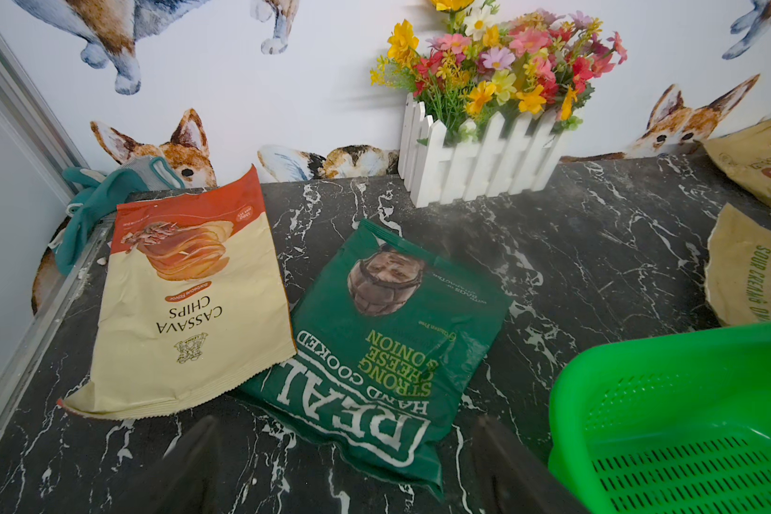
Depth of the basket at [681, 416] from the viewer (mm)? 249
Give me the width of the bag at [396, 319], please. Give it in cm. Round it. 16
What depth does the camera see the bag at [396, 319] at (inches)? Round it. 12
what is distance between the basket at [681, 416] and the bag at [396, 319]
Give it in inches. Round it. 9
